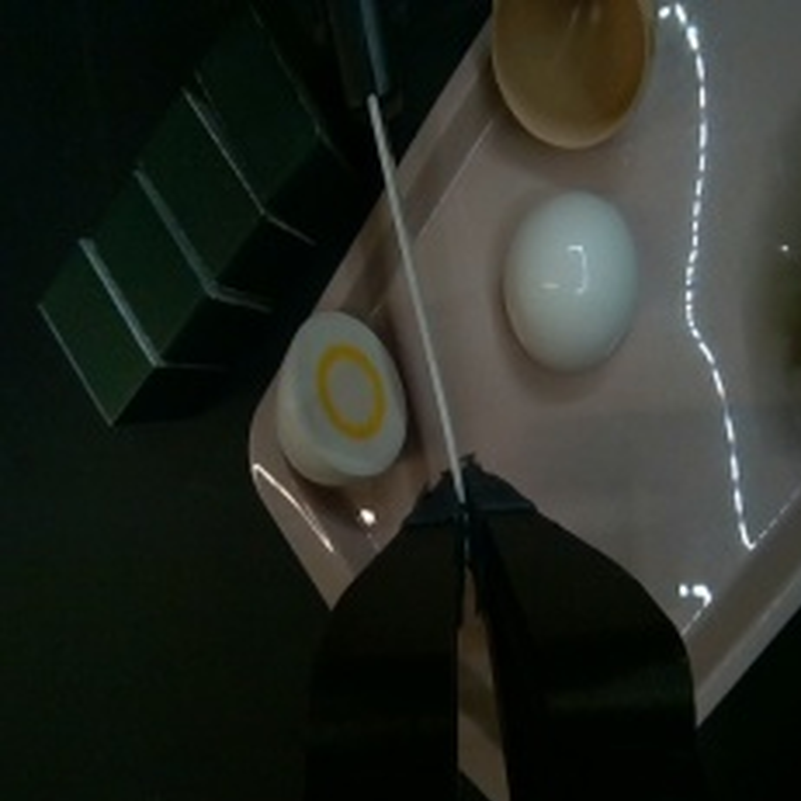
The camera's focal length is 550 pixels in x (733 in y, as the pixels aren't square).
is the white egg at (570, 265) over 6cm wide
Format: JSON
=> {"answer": false}
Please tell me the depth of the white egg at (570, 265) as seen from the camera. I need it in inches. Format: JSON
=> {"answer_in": 6.0}
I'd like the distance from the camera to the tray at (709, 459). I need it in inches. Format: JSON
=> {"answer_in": 6.7}
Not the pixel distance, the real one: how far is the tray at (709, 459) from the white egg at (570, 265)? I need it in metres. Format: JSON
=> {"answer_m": 0.066}
